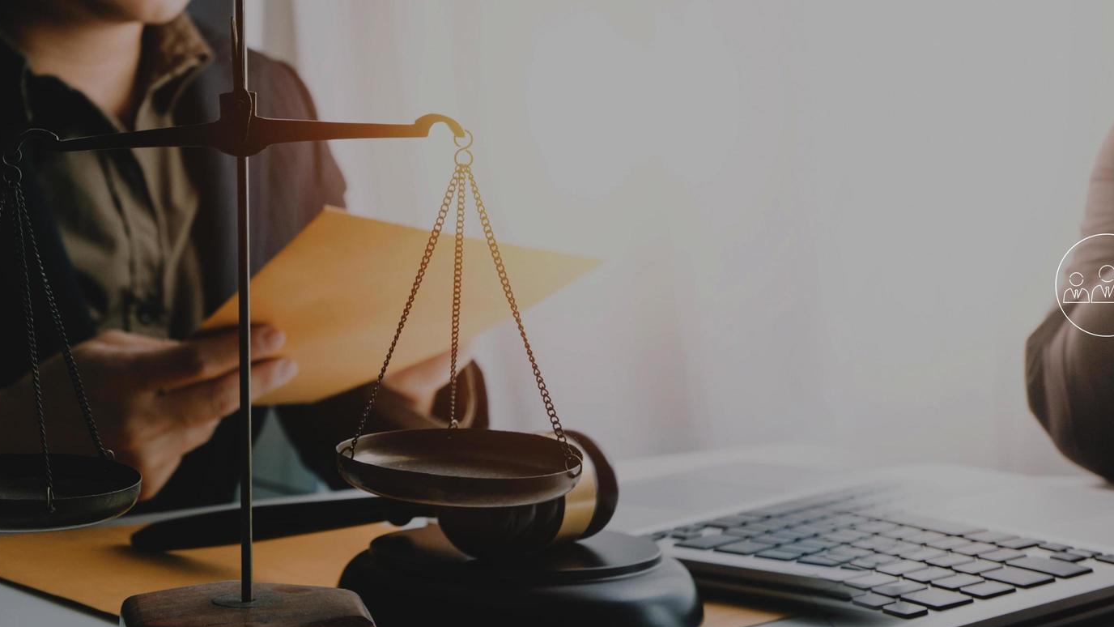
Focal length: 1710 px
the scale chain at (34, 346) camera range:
51.2 centimeters
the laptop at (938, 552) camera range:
60.4 centimeters
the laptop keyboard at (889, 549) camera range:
60.4 centimeters
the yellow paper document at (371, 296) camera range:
65.0 centimeters
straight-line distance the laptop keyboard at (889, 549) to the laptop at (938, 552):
1.8 centimeters
